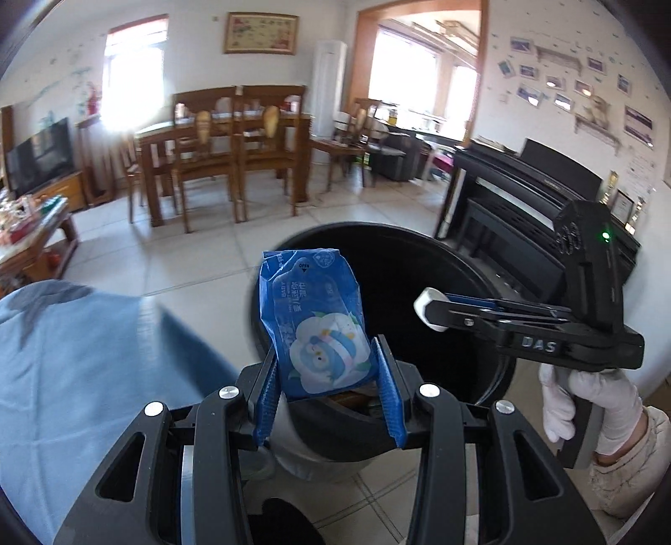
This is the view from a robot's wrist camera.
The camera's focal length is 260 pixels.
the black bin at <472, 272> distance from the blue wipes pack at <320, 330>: 1 foot
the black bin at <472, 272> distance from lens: 1 foot
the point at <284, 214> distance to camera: 6 feet
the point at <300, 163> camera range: 6 feet
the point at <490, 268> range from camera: 5 feet
